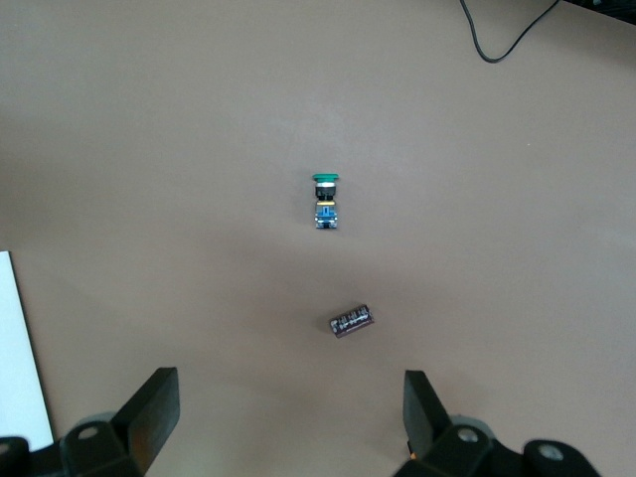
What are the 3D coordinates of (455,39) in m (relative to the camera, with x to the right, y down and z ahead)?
(0.193, -0.287, 0.545)

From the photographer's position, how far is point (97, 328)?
61.4 cm

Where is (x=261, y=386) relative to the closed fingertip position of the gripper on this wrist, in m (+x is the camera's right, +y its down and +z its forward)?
(-0.084, 0.175, 0.454)

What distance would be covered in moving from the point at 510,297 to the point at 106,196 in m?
0.640

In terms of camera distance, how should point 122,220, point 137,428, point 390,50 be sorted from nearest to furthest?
point 137,428
point 390,50
point 122,220

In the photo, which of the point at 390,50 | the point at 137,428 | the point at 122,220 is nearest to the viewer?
the point at 137,428

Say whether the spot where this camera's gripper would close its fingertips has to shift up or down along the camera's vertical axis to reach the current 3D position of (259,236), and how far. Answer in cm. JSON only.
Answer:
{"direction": "up", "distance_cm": 6.6}

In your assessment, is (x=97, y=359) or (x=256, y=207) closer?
(x=256, y=207)

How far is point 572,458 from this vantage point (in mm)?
94

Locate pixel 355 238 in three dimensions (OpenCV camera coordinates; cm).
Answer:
(5.3, -0.3, 58.4)

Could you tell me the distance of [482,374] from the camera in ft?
1.985

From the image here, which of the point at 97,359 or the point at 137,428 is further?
the point at 97,359

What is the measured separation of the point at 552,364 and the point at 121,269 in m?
0.693

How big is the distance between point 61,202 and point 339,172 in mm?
432

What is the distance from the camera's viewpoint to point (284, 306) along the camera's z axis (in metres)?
0.600

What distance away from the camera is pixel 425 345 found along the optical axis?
60.2cm

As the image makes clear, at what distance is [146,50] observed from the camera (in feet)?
1.832

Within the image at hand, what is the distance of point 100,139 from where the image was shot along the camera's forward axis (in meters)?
0.576

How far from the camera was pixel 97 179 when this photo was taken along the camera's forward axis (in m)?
0.584

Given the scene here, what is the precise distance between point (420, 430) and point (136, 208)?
571 millimetres

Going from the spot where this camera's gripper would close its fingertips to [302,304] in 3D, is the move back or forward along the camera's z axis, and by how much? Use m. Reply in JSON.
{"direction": "forward", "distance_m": 0.435}

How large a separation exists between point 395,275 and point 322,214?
15.0cm

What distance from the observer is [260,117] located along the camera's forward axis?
0.566 metres

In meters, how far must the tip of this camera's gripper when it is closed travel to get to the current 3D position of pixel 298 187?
0.436

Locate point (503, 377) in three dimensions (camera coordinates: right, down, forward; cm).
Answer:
(29.0, 21.7, 60.5)

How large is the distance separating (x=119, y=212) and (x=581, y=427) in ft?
2.646
